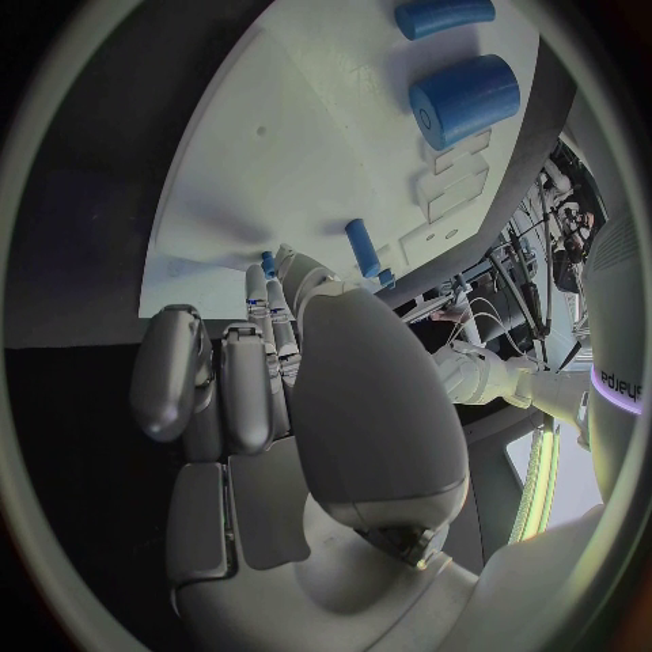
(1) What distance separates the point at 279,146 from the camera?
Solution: The point at 279,146 sits about 3.0 inches away.
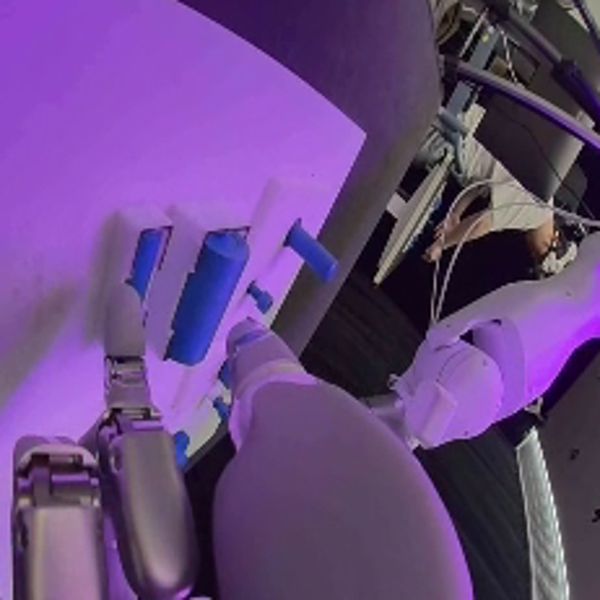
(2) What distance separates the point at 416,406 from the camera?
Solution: The point at 416,406 sits about 14.5 inches away.
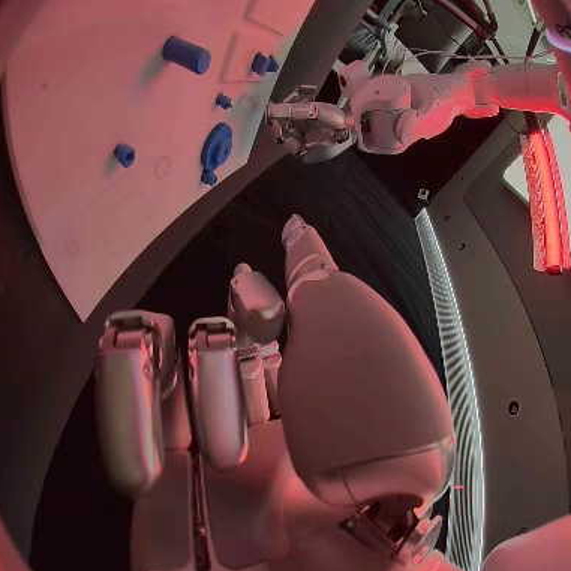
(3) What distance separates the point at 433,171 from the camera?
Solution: The point at 433,171 sits about 91.8 inches away.
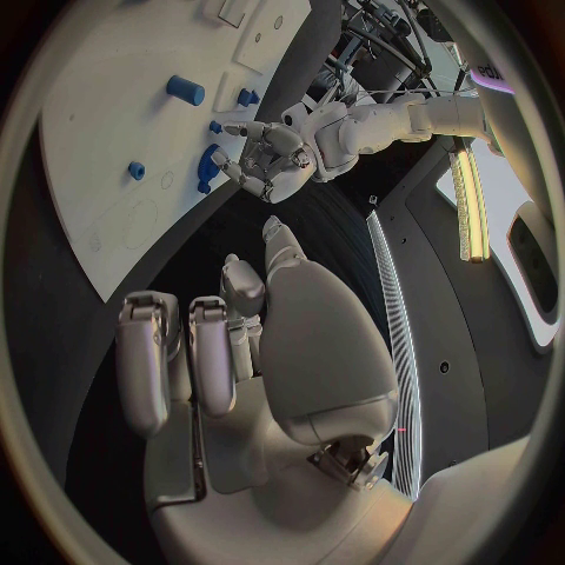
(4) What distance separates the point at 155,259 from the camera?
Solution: The point at 155,259 sits about 10.1 inches away.
